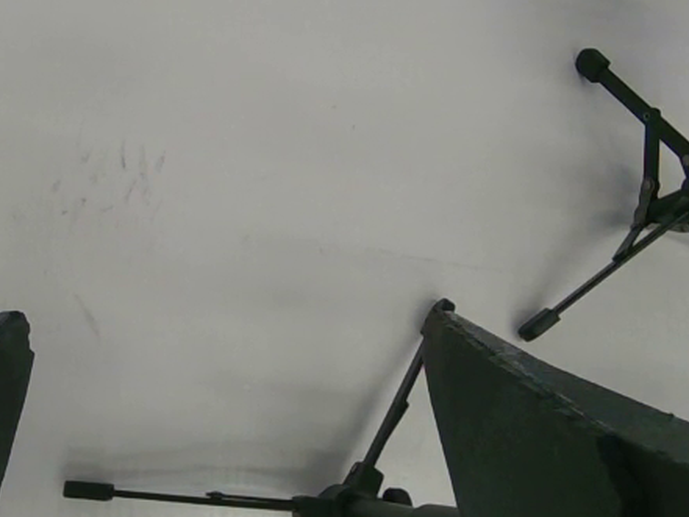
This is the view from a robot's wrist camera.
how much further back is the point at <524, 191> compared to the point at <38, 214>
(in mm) 87
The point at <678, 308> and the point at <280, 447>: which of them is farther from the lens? point at <678, 308>
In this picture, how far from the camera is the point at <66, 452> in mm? 306
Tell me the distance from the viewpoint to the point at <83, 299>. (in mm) 328
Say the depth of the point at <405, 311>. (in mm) 376
